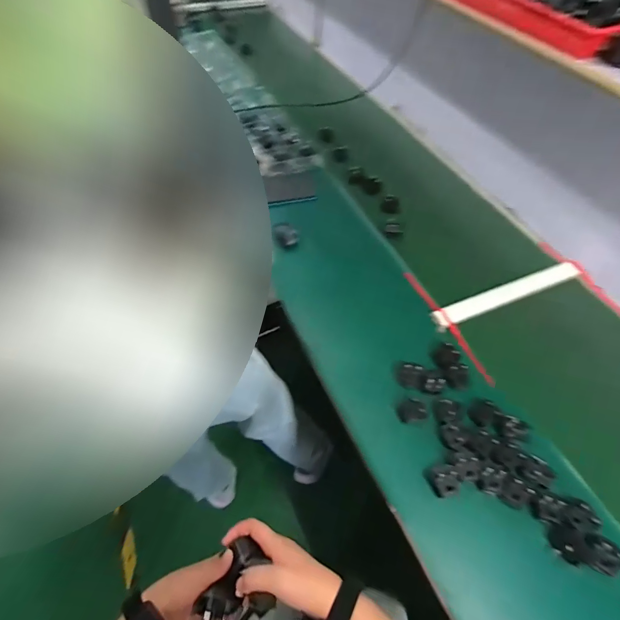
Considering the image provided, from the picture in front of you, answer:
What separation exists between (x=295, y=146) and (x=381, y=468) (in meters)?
0.999

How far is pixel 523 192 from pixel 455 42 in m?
0.585

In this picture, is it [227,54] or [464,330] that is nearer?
[464,330]

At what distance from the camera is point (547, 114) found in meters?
1.204

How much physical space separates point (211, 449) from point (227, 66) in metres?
1.565

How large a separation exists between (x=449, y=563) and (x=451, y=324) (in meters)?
0.499

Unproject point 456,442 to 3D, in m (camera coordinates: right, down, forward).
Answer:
(0.282, 0.256, 0.700)

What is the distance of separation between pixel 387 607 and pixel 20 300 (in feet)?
2.682

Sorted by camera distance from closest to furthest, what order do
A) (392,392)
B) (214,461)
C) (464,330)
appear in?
(392,392) < (214,461) < (464,330)

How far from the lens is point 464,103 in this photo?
53.83 inches

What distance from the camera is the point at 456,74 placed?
52.48 inches

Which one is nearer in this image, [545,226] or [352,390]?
[352,390]

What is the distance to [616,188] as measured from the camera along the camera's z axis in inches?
43.14

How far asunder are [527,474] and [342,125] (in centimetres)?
127.6

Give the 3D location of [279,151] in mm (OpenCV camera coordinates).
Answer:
(-101, -528, 1211)

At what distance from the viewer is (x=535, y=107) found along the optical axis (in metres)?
1.225

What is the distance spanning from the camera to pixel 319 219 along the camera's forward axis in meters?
1.075

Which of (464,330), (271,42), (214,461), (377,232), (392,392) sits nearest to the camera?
(392,392)

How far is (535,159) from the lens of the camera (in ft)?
4.209

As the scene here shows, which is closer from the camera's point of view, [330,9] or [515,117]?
[515,117]

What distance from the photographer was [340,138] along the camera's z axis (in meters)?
1.406

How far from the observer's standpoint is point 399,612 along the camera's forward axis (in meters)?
0.697

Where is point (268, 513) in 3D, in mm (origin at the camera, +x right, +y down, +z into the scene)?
(-161, 799, 1425)
